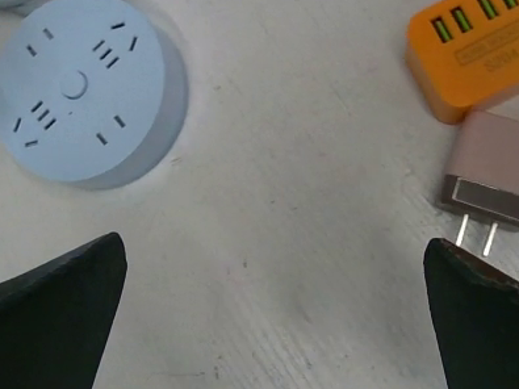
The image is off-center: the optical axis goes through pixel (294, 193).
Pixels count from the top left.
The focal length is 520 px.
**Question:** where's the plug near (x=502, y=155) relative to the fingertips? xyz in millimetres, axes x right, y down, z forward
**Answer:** 96, -33, 71

